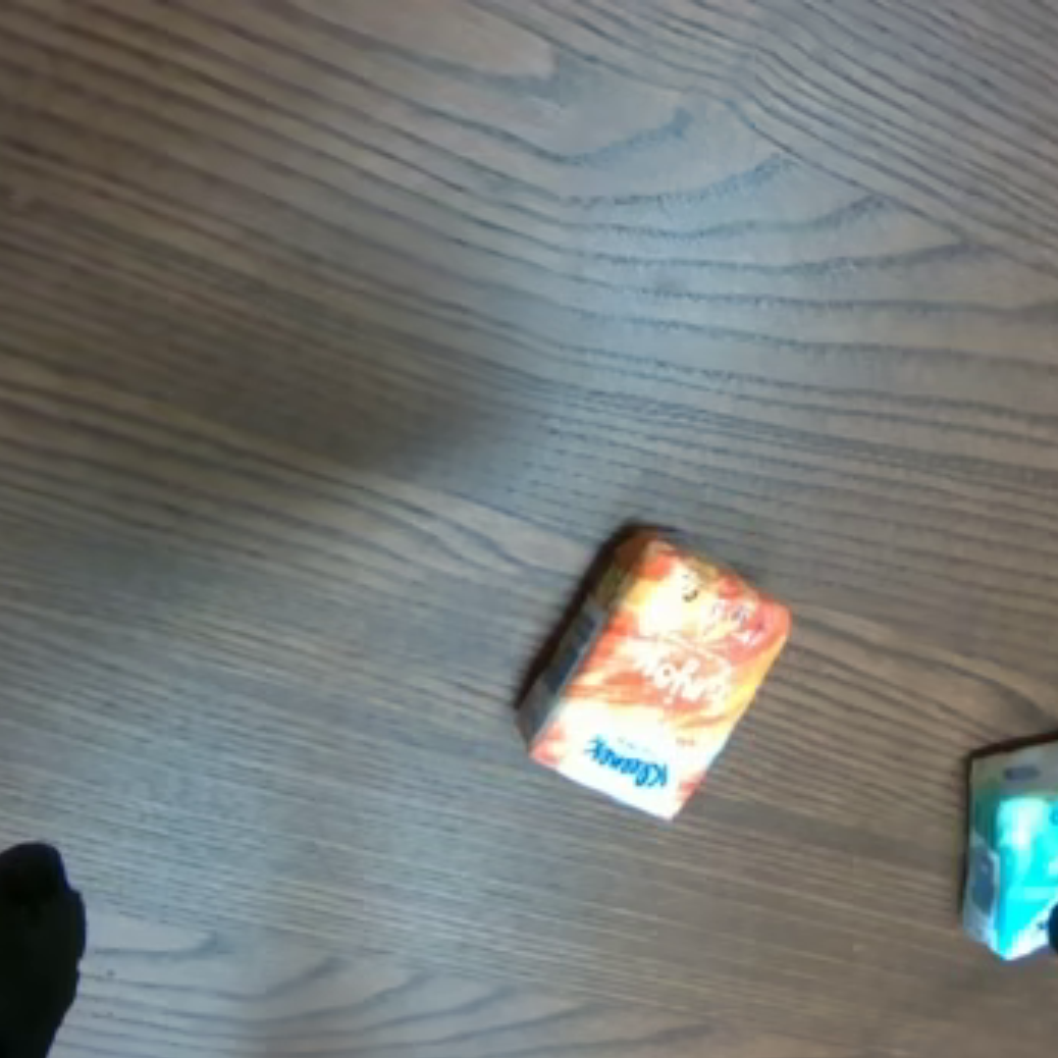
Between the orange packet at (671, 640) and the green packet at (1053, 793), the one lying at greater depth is the green packet.
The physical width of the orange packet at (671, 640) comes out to 0.058 m.
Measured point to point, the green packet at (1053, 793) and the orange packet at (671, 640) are 0.153 m apart.
